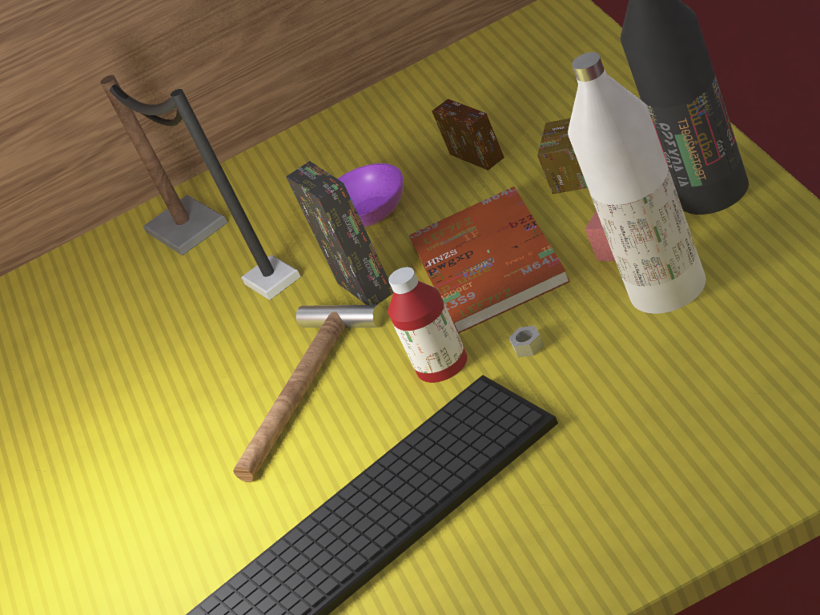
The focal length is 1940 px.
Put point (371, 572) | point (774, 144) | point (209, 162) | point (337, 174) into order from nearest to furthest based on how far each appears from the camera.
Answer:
point (371, 572)
point (209, 162)
point (337, 174)
point (774, 144)

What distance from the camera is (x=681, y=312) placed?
84.28 inches

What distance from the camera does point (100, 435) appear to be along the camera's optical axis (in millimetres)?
2358

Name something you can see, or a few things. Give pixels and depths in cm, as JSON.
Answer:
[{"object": "hammer", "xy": [304, 374], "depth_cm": 226.6}, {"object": "bowl", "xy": [374, 190], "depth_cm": 254.8}]

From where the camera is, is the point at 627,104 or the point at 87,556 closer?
the point at 627,104

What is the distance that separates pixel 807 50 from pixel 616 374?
1.753 meters

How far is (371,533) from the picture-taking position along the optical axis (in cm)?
201.5

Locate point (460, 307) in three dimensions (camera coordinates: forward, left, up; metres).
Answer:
(2.266, -0.059, 0.000)

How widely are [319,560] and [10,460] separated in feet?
1.796

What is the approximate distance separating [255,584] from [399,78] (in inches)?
38.78

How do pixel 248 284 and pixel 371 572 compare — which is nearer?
pixel 371 572

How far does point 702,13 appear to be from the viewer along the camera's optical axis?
3918 millimetres

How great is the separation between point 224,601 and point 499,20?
111.4 centimetres

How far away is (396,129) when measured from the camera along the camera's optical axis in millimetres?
2668

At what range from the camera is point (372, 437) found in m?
2.165

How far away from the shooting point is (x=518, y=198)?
7.868 ft

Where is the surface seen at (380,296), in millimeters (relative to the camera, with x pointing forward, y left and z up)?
(2359, 36, 13)

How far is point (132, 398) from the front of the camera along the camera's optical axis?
7.854ft
